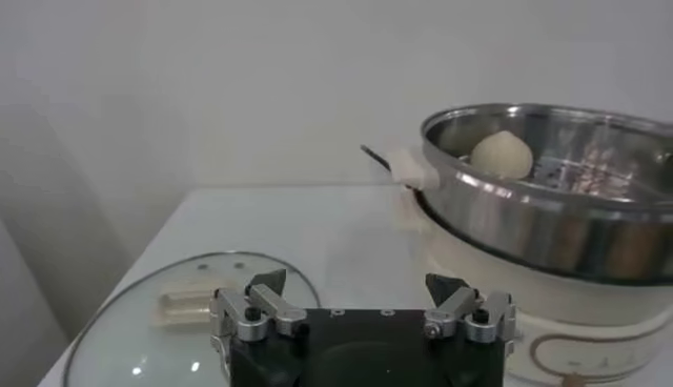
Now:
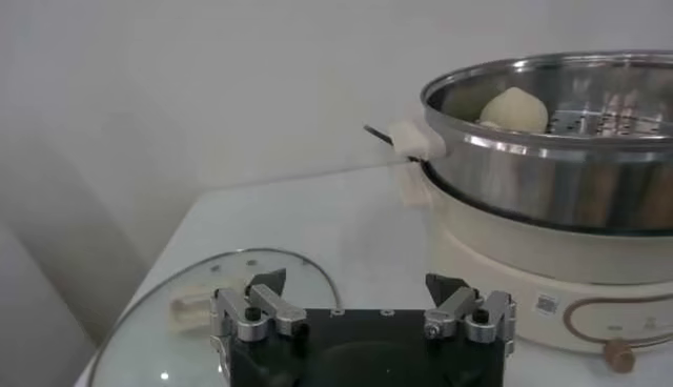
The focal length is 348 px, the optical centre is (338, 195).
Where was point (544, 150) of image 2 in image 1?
[526, 197]
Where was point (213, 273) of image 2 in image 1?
[201, 272]
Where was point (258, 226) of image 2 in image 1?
[247, 230]
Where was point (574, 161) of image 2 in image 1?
[552, 210]
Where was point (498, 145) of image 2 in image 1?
[486, 186]
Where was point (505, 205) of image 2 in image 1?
[487, 241]
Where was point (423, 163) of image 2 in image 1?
[416, 191]
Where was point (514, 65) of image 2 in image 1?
[508, 110]
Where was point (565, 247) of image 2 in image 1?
[537, 285]
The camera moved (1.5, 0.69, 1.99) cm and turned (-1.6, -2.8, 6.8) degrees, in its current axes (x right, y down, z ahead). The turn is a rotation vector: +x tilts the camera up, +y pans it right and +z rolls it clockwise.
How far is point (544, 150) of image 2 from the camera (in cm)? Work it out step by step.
Match in image 1: (526, 197)
Lens distortion: small
Without the rotation = (526, 197) rotated by (1.6, 2.8, -6.8) degrees = (547, 163)
Parallax in y = 163 - 150 = 13 px
Pixels from centre = 163 - 195 = -32 px
Depth = (focal length · move down - pixels from centre · move ahead) / parallax = (348 · 0.69 - (-32) · 1.99) / 13 = (240.12 - (-63.68)) / 13 = 303.8 / 13 = 23.4 cm
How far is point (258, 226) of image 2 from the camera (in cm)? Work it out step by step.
Match in image 1: (247, 230)
Lens distortion: small
Without the rotation = (247, 230) rotated by (1.6, 2.8, -6.8) degrees = (269, 229)
Parallax in x = 269 - 258 = 11 px
Pixels from centre = 269 - 338 = -69 px
Depth = (focal length · move right - pixels from centre · move ahead) / parallax = (348 · 1.5 - (-69) · 1.99) / 11 = (522 - (-137.31)) / 11 = 659.31 / 11 = 59.9 cm
